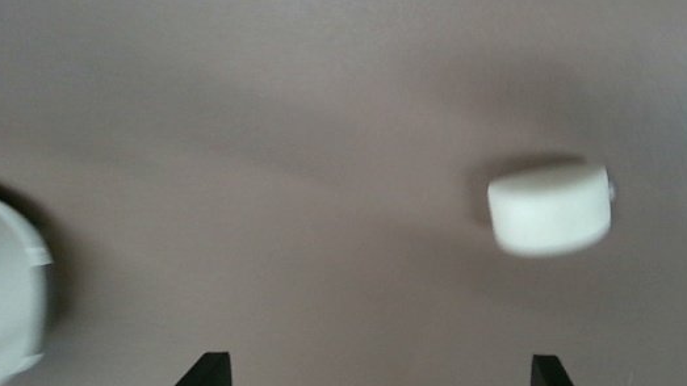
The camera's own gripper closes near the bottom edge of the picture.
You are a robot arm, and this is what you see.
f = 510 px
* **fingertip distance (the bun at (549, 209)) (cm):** 13.2
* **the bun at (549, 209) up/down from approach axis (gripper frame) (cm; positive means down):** -4.5
